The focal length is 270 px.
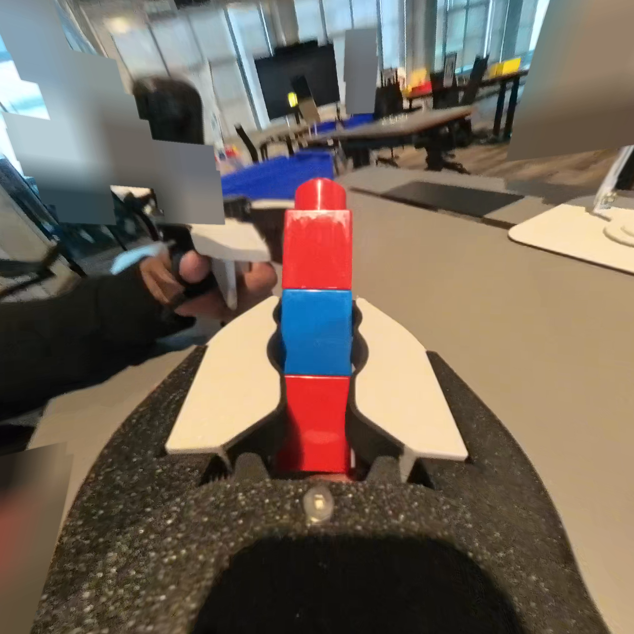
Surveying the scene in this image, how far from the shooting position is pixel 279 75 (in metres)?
4.863

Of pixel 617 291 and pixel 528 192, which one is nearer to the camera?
pixel 617 291

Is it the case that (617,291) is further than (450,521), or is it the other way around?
(617,291)

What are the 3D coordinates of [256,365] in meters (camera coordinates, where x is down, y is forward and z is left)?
(0.015, 0.083, 0.019)

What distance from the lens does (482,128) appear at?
14.131 feet

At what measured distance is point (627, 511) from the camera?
0.128 m

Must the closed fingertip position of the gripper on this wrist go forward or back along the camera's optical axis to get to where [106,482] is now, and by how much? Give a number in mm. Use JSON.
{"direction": "back", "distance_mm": 89}

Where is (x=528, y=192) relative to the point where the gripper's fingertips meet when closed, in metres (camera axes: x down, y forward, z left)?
(-0.186, 0.279, -0.336)

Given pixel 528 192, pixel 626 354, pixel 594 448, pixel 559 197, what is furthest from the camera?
pixel 528 192

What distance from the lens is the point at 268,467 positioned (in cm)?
11.3

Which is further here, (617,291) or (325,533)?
(617,291)

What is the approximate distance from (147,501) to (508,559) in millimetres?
64

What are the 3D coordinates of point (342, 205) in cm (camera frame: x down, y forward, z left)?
(-5.3, 12.7, -1.2)

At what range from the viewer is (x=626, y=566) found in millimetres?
115

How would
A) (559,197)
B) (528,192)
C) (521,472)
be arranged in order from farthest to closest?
(528,192), (559,197), (521,472)

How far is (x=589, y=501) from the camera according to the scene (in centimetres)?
13.3

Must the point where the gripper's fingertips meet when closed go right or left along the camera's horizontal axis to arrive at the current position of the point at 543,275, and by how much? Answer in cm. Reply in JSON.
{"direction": "right", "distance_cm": 22.8}

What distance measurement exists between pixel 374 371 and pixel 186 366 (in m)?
0.059

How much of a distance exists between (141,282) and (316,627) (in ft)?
0.964

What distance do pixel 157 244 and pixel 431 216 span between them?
632 mm

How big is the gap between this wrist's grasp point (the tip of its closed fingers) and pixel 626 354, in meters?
0.225

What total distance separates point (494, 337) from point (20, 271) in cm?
71.4

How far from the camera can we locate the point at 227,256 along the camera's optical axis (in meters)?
0.150

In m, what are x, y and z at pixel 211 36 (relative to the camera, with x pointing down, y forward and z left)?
(-5.233, 4.962, 1.974)

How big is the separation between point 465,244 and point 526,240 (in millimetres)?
64

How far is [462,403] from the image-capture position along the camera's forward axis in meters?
0.072

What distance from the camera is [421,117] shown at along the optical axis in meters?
2.248
